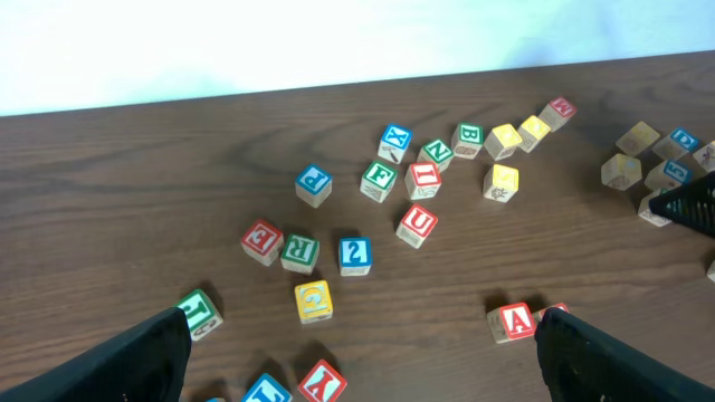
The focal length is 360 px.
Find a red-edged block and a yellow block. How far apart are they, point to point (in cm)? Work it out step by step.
Red-edged block: pixel (261, 241), depth ≈ 35.0 cm
Yellow block: pixel (314, 300), depth ≈ 32.9 cm
Difference across the image ≈ 7.4 cm
Depth difference = 35.0 − 32.9 = 2.1 cm
Distance = √(difference across the image² + depth difference²) = √(7.4² + 2.1²) = 7.7 cm
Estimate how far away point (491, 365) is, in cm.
34.6
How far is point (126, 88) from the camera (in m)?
0.434
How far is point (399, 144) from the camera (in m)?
0.422
